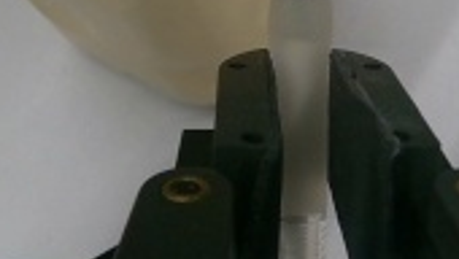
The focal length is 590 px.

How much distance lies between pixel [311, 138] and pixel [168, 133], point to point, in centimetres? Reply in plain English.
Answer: They're about 11.5 centimeters apart.
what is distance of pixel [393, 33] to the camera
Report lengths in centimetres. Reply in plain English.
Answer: 20.1 centimeters from the camera.
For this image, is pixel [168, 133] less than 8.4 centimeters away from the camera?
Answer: no
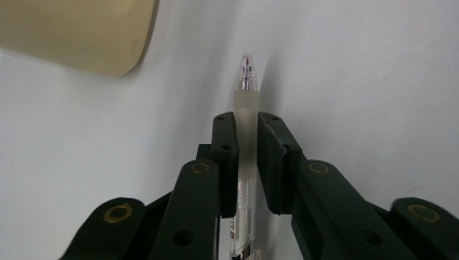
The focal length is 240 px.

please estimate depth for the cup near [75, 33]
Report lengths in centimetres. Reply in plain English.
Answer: Estimated at 9.3 centimeters.
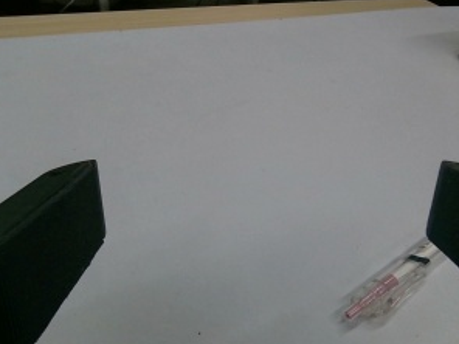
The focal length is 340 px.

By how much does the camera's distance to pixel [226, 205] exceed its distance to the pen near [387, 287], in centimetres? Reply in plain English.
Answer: Pixel [226, 205] is farther by 3.3 centimeters.
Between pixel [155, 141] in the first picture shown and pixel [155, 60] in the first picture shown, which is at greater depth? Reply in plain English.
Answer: Pixel [155, 141] in the first picture shown is more distant.
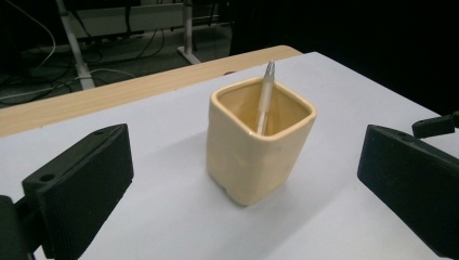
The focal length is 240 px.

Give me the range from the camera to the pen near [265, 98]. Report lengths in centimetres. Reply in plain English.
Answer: 24.2 centimeters, roughly.
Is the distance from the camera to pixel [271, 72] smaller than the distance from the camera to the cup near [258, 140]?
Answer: no
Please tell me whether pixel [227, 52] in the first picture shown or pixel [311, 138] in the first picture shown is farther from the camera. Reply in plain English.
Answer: Probably pixel [227, 52] in the first picture shown.
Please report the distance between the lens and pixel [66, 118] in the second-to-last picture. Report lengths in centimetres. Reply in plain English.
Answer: The camera is 25.2 centimeters from pixel [66, 118] in the second-to-last picture.
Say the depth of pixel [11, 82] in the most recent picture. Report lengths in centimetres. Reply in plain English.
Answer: Roughly 134.7 centimeters.
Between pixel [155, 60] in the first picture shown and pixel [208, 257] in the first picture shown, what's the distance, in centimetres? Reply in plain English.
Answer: My estimate is 11.2 centimeters.
